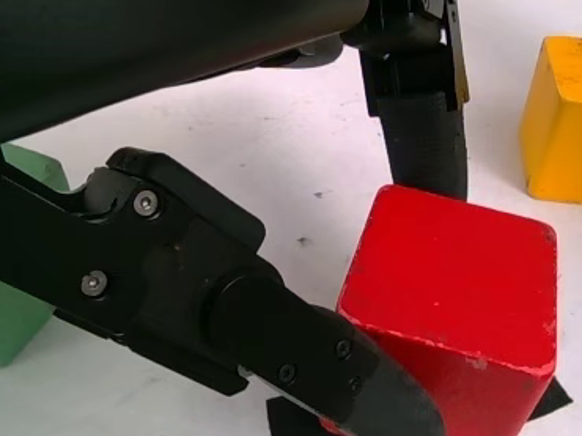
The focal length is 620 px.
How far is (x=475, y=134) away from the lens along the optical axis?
262 millimetres

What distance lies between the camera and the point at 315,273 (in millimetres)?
209

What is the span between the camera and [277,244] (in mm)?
218

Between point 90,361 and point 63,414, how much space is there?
0.054 feet

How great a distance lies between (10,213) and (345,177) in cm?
17.5

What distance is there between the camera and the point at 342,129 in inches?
10.37

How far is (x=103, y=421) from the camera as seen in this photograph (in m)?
0.179

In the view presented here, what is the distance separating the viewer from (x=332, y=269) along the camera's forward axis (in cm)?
21.0

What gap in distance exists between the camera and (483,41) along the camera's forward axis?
0.314m

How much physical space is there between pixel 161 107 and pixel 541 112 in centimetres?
16.2

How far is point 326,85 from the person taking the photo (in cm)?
28.7

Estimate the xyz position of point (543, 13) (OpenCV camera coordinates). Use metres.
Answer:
(0.143, -0.115, 0.333)

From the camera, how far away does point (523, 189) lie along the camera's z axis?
23.8cm

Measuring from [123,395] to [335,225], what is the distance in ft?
0.296

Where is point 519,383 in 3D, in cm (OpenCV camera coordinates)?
(4.5, 3.2, 12.3)

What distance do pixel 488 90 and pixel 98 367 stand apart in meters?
0.205

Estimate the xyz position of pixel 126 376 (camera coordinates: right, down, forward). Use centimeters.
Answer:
(-4.8, 4.6, 18.7)
